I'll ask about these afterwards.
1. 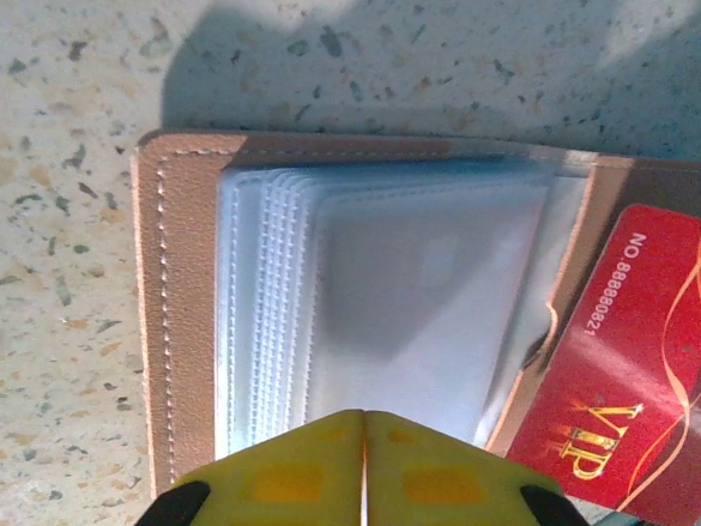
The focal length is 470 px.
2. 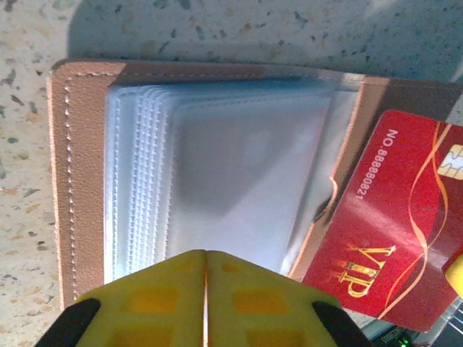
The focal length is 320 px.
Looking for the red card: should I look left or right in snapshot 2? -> right
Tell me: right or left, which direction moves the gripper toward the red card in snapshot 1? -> right
